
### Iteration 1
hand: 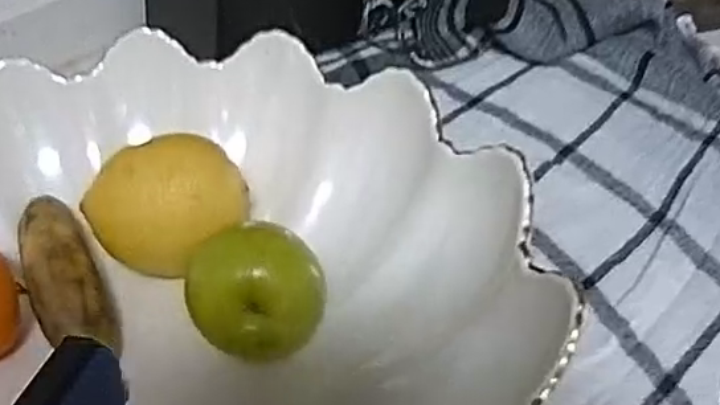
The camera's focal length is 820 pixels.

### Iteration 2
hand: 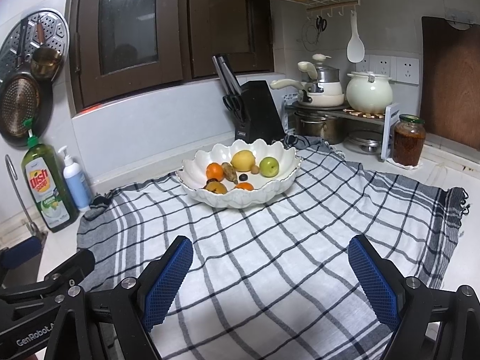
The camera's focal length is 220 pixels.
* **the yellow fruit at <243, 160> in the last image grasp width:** 6 cm
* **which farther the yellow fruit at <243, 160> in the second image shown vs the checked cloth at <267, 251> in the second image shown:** the yellow fruit
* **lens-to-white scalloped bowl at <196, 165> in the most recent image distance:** 54 cm
